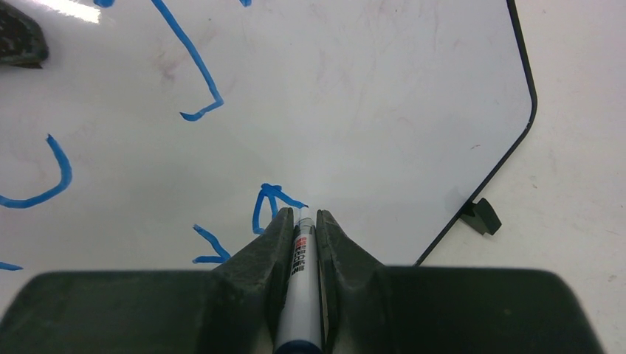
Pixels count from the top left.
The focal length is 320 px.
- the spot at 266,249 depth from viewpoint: 0.094 m
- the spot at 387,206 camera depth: 0.213 m
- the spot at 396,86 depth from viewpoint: 0.184 m
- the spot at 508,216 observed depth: 0.271 m
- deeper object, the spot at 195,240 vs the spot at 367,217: the spot at 367,217
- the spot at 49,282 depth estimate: 0.032 m
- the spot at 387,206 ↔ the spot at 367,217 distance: 0.017 m
